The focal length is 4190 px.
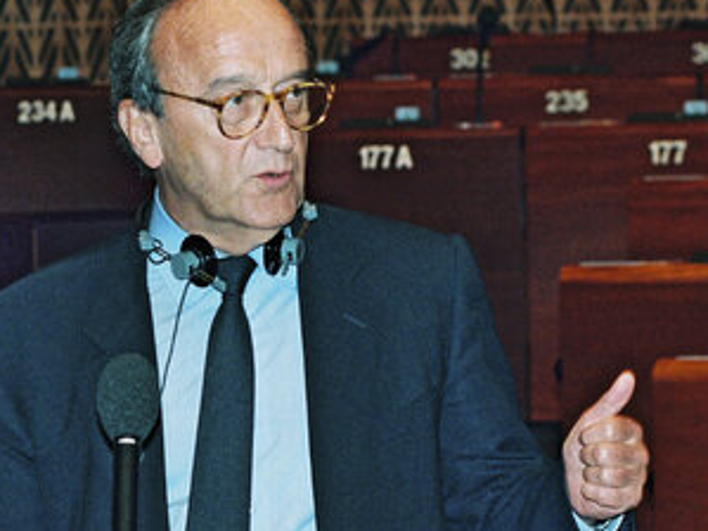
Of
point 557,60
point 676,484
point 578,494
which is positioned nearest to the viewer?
point 578,494

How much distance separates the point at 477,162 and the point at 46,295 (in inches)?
351

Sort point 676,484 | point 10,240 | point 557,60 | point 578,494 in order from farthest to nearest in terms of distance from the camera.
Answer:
point 557,60 → point 10,240 → point 676,484 → point 578,494

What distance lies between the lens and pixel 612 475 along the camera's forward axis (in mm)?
3375

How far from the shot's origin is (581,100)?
49.4ft

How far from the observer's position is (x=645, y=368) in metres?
10.4

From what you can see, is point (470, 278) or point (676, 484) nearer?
point (470, 278)

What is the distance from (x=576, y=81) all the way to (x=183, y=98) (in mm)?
11820

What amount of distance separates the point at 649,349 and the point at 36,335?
6.80 m

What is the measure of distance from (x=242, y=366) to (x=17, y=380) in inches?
9.4

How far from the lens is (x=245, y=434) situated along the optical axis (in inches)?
138

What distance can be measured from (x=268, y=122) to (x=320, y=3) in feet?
55.3

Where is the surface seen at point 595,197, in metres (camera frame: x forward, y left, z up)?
(12.76, -0.73, 0.20)

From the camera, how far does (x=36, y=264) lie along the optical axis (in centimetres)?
1199

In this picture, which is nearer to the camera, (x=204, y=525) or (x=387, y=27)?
(x=204, y=525)

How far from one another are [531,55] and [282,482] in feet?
45.5

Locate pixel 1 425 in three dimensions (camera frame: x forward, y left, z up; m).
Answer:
(3.65, 0.31, -0.14)

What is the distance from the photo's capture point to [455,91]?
1511cm

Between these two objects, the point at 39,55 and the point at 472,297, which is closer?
the point at 472,297

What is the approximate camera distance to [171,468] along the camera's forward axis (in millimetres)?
3570

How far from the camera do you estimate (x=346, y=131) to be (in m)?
12.8

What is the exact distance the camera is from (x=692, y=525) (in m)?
8.92

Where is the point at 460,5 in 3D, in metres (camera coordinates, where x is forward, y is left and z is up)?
(20.56, -0.52, 1.26)
